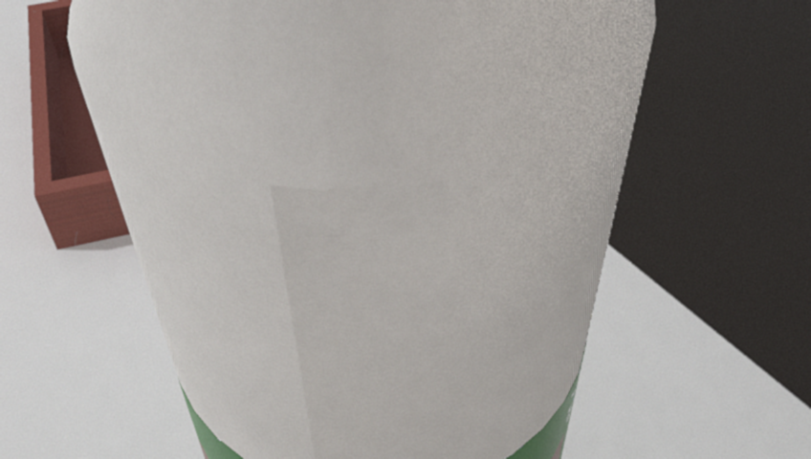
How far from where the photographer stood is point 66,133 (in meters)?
0.471

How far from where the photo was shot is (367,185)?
112 millimetres

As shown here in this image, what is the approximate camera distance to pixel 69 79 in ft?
1.644

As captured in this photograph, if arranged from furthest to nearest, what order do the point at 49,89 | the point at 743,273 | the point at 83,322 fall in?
1. the point at 743,273
2. the point at 49,89
3. the point at 83,322

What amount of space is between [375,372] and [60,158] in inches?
13.61

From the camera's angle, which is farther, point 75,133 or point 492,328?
point 75,133

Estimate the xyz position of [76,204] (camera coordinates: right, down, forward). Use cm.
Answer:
(-14.4, -1.1, 40.5)

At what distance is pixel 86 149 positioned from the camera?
0.462 m

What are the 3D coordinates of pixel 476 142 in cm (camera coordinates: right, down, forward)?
(0.9, -1.0, 11.2)

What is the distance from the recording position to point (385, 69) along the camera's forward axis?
107 mm

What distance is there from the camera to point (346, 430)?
152mm

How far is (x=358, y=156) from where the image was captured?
0.110m

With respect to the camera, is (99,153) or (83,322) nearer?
(83,322)

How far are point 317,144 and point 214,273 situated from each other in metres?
0.031

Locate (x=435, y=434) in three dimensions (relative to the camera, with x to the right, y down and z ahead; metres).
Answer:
(0.005, 0.034, 0.155)

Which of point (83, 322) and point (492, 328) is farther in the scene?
point (83, 322)

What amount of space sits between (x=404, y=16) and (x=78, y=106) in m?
0.418

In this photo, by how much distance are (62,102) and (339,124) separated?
16.52 inches

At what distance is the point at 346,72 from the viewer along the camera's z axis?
0.351 ft

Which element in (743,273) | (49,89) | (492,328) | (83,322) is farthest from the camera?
(743,273)

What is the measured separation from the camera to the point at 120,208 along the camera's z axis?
41.4 cm

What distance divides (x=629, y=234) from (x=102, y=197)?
53.0 centimetres

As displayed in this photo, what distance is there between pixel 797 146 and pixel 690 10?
4.68 inches
